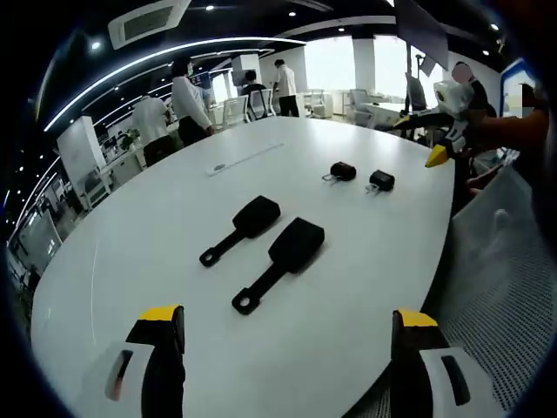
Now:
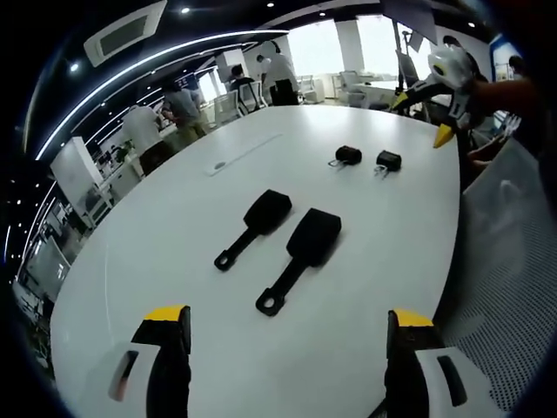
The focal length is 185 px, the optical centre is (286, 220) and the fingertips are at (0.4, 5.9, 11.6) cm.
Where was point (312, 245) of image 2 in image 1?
[293, 252]
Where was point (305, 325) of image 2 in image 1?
[278, 327]
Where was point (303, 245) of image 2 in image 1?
[284, 251]
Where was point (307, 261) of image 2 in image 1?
[287, 267]
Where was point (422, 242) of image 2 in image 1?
[405, 260]
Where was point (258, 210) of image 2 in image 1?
[247, 214]
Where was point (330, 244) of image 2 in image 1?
[311, 253]
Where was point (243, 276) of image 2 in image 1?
[225, 274]
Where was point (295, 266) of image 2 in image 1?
[274, 270]
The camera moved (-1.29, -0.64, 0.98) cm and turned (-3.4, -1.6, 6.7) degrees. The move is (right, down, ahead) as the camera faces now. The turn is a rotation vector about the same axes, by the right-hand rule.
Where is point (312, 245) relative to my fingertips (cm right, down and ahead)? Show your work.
In image 1: (293, 252)
Lens distortion: small
Corrected for the turn = (293, 252) rotated by (3.4, 1.6, -6.7) degrees = (301, 240)
Shift in x = 301 − 312 = -11 px
Pixels from centre = 301 − 286 = 15 px
Depth = (focal length × move right − pixels from centre × move ahead) ÷ shift = (185 × (-1.29) − 15 × 0.98) ÷ (-11) = (-238.65 − 14.7) ÷ (-11) = -253.35 ÷ (-11) = 23.0 cm
Right of the camera = (x − centre x) × depth ÷ focal length = (312 − 286) × 23.0 ÷ 185 = 3.2 cm
Down from the camera = (y − centre y) × depth ÷ focal length = (245 − 220) × 23.0 ÷ 185 = 3.1 cm
Offset = (right, down, depth) − fingertips = (3.2, 3.1, 23.0) − (0.4, 5.9, 11.6) = (2.8, -2.8, 11.4) cm
Between the fingers? no
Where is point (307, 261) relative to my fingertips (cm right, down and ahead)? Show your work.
In image 1: (287, 267)
Lens distortion: too large to triangulate
Depth by eye ≈ 22.6 cm
Right of the camera ≈ 2.7 cm
Down from the camera ≈ 5.1 cm
Offset = (right, down, depth) − fingertips = (2.7, 5.1, 22.6) − (0.4, 5.9, 11.6) = (2.3, -0.8, 11.0) cm
Between the fingers? no
